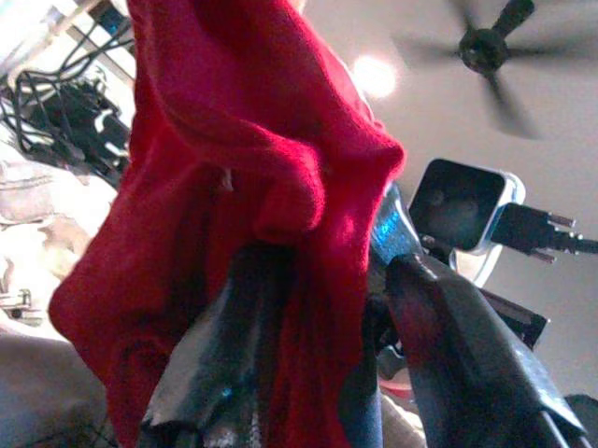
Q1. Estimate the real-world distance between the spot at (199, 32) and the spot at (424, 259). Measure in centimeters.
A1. 6.9 centimetres.

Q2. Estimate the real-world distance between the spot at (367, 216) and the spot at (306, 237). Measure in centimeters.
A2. 1.4 centimetres.

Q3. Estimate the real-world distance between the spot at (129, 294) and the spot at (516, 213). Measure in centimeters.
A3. 17.1 centimetres.

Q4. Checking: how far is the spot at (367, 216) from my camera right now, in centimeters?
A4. 8.2 centimetres.

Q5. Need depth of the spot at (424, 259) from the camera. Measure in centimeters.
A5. 8.6 centimetres.

